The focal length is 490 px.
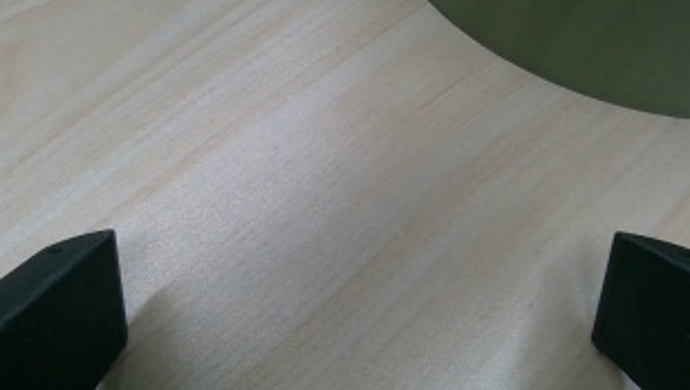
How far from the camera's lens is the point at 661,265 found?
7.8 centimetres

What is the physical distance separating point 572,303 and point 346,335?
0.157 ft

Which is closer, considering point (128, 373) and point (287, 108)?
point (128, 373)

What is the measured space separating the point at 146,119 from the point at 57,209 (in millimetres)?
30

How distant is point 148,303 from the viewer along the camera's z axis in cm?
9.8

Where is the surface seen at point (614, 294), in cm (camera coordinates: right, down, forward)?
(4.7, 1.7, 8.6)

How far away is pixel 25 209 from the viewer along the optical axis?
10.7 cm

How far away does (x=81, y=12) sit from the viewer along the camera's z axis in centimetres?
13.7

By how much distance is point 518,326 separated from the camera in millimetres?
100

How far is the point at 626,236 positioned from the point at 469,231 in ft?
0.105

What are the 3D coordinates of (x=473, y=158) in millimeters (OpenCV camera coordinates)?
(31, -9, 119)

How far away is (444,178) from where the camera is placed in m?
0.116

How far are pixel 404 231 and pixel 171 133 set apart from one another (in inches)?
2.42

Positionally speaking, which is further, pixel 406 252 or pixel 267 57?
pixel 267 57

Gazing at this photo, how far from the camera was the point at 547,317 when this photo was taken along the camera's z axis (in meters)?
0.102

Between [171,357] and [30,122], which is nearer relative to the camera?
[171,357]

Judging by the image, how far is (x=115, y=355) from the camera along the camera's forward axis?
3.16 inches

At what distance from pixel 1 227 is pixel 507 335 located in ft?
0.368

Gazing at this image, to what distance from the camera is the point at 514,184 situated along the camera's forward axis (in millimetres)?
116

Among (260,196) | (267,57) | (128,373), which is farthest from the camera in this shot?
(267,57)

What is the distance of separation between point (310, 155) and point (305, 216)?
0.016 metres

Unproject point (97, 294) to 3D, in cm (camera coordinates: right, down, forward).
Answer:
(-3.7, 1.5, 7.1)

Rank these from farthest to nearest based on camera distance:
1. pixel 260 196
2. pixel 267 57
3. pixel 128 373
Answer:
pixel 267 57, pixel 260 196, pixel 128 373
